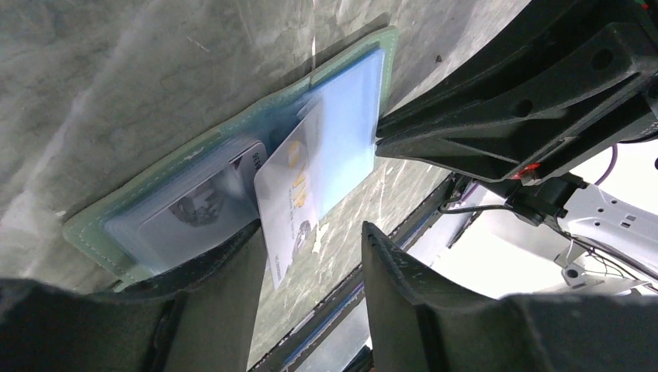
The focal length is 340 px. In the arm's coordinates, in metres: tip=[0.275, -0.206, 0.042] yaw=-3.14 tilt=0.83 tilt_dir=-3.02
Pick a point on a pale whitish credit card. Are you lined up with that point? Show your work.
Pale whitish credit card: at (282, 182)
Where the gripper would land if lowered vertically: (286, 205)
Offset right in the image ≈ -0.001 m
Offset up in the image ≈ 0.015 m
Image right, in the arm's axes = (cos(yaw), sin(yaw)) = (cos(-3.14), sin(-3.14)) = (-1.000, -0.002)
Image up, in the arm's axes = (-sin(yaw), cos(yaw)) = (0.002, -1.000)
Move = offset right · image right + offset up · image up = -0.001 · (-1.000, -0.002) + 0.015 · (0.002, -1.000) = (0.001, -0.015) m
New position = tip + move = (0.275, -0.206) + (0.001, -0.015) = (0.276, -0.221) m
Length of the move = √(0.001² + (-0.015)²) = 0.015 m
Lined up (within 0.02 m)? 0.015 < 0.02, so yes
